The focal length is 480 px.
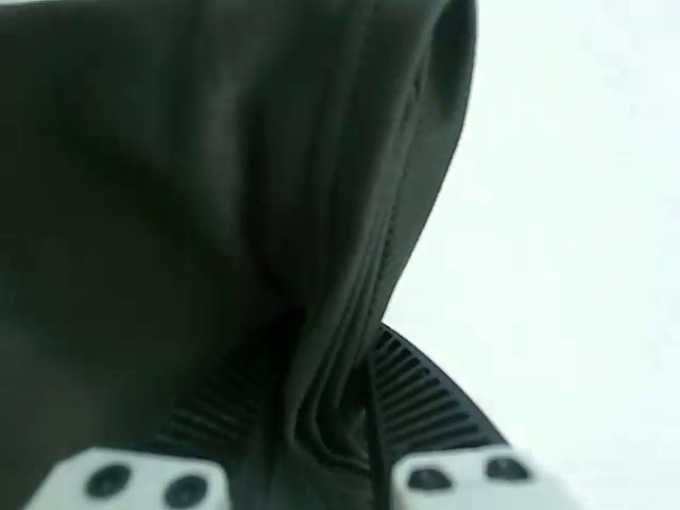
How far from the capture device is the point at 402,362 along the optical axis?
0.358 feet

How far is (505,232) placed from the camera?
0.164 metres

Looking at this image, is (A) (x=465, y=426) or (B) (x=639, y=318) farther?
(B) (x=639, y=318)

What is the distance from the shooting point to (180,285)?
13.3 cm

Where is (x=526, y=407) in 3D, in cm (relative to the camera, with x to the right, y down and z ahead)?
(6.1, 5.3, 16.8)

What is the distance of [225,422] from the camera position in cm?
9.1

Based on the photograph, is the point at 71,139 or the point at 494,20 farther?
the point at 494,20

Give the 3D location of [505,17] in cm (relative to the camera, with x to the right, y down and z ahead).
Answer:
(5.0, -7.8, 15.7)

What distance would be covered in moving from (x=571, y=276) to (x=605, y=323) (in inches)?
0.86

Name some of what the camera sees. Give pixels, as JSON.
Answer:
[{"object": "dark shirt", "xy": [203, 159]}]

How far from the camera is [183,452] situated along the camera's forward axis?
8.3 cm

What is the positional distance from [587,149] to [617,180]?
0.052 ft

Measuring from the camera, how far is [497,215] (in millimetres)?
163

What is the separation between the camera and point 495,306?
0.165 meters

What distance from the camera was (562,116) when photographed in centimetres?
16.2

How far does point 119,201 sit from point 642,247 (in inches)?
6.75

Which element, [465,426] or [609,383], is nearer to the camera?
[465,426]

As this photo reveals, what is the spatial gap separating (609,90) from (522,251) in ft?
0.208
